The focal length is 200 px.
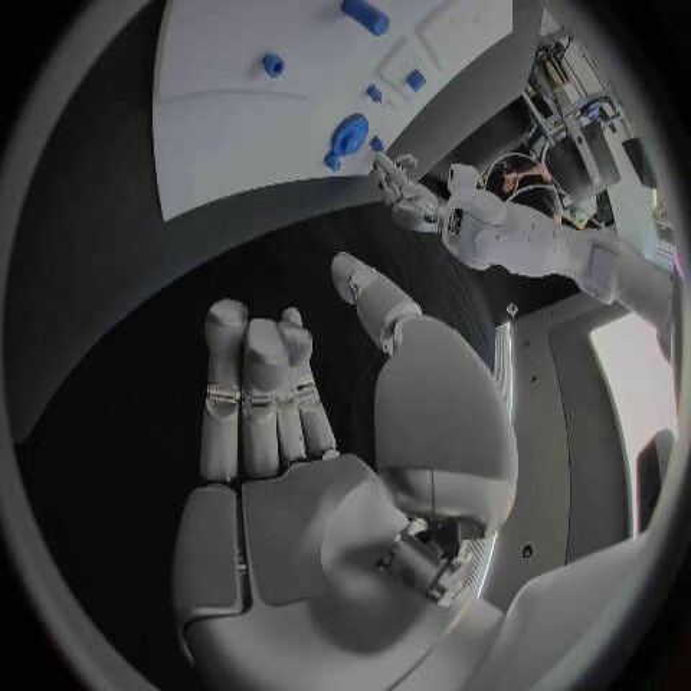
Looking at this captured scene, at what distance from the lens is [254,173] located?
17.8 cm

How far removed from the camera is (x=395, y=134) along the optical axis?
0.272m

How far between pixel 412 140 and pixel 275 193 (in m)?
0.337

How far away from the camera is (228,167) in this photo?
14.6cm

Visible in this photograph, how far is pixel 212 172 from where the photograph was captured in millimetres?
136

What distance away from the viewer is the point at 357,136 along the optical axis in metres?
0.203

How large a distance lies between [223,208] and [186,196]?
6.4 centimetres

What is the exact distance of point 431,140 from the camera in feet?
1.226

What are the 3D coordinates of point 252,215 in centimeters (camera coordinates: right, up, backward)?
(-13.1, 15.7, -25.1)

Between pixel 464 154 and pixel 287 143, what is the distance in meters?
1.572

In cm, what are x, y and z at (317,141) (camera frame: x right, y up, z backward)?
(-2.9, 20.9, -19.7)

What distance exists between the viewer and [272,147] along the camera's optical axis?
0.537 ft

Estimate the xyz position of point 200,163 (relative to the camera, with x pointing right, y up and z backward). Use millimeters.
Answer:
(-125, 131, -118)

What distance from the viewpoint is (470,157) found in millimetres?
976

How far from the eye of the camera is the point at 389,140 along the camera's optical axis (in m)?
0.284
